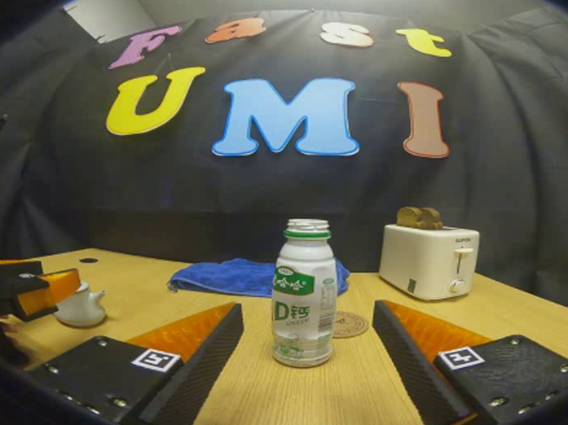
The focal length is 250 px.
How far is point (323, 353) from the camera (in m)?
0.230
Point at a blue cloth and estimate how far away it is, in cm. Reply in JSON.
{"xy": [242, 278], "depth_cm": 50.0}
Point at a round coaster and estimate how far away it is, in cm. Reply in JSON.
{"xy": [350, 325], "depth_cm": 33.4}
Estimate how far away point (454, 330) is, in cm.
9.1
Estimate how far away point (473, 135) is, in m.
0.547
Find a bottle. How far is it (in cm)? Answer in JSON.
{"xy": [307, 273], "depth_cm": 21.3}
